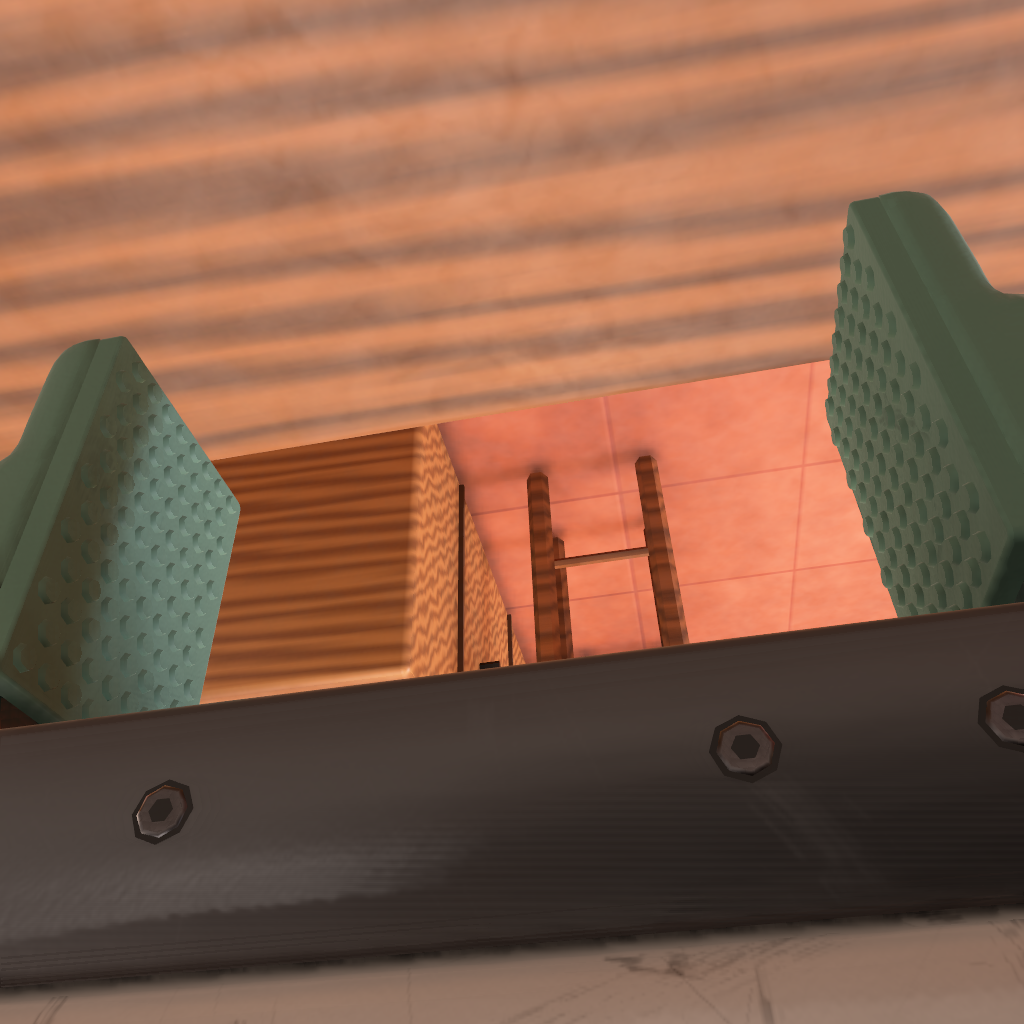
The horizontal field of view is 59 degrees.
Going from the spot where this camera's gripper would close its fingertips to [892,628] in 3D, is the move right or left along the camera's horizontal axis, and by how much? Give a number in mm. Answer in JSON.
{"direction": "right", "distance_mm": 30}

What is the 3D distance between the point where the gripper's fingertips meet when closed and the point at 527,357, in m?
0.431

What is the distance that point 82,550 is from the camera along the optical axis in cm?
10.5

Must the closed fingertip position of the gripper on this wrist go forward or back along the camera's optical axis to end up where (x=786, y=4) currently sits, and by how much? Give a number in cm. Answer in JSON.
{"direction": "forward", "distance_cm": 27.0}

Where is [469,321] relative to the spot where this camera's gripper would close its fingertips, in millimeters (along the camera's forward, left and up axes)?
(401, 23, 93)

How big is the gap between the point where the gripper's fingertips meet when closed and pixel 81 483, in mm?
57

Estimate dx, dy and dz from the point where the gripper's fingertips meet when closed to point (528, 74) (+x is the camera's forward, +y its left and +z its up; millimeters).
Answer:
(290, -10, 186)

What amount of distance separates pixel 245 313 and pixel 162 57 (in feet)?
0.477

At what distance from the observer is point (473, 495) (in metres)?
1.888

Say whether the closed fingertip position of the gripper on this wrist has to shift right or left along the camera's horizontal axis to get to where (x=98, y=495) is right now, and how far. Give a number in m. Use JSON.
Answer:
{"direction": "left", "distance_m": 0.049}

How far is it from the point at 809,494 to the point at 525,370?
4.910 ft

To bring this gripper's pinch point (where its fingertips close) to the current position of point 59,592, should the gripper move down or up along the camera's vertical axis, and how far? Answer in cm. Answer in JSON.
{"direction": "down", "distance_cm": 2.9}

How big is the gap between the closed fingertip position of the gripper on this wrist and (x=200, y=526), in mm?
50

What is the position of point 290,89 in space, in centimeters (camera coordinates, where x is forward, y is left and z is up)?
(42.2, 10.4, 19.9)

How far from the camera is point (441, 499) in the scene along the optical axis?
1.638m

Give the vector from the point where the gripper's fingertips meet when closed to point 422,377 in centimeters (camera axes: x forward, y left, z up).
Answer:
(43.4, 5.4, 6.5)

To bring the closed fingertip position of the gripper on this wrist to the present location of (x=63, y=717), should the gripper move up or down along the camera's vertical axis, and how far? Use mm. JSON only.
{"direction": "down", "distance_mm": 42}

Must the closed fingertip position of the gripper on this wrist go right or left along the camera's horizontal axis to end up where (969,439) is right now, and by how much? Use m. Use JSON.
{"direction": "right", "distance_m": 0.045}

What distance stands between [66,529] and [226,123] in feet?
1.287

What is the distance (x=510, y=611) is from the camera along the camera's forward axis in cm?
223.8
